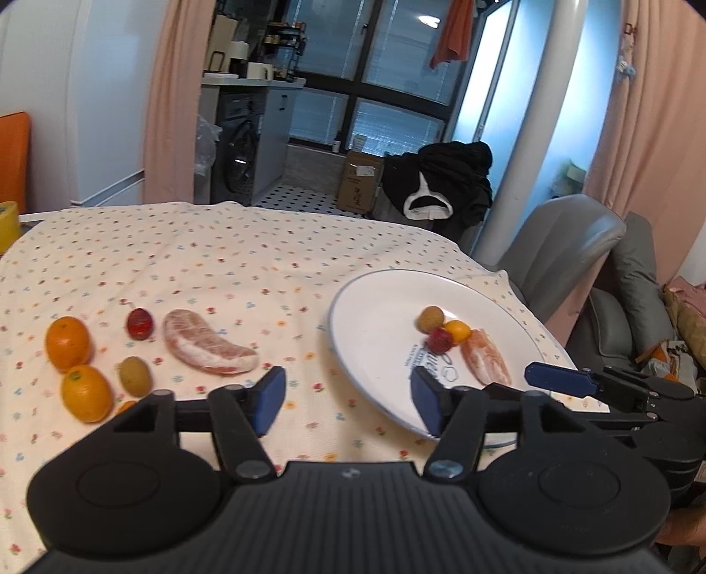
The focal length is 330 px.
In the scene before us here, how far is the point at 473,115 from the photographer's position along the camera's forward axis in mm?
1785

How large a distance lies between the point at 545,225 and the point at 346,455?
116.9 cm

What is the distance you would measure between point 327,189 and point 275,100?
3.054ft

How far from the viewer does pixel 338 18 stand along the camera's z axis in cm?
199.3

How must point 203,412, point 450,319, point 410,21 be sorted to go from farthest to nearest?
point 410,21, point 450,319, point 203,412

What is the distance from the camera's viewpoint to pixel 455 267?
1.519 ft

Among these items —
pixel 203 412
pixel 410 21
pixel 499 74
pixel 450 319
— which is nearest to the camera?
pixel 203 412

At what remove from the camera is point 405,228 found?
1.786ft

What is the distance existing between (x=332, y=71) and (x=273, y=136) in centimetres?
82.0

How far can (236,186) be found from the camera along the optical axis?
1.769m

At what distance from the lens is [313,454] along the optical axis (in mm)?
196

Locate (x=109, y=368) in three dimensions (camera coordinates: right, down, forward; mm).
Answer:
(-185, 56, 199)

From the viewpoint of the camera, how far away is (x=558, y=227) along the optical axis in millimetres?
975

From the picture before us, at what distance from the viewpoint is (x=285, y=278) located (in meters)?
0.343

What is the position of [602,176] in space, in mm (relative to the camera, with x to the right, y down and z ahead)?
(888, -418, 841)

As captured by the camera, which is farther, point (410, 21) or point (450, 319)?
point (410, 21)

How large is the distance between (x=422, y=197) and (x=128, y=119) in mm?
1060

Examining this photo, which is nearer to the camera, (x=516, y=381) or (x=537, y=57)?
(x=516, y=381)

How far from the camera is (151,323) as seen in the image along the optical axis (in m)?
0.235

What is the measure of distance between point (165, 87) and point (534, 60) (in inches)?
58.18

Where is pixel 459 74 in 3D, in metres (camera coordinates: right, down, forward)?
(0.877, -1.758, 2.081)

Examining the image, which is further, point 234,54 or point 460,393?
point 234,54

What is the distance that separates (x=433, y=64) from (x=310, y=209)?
54.82 inches
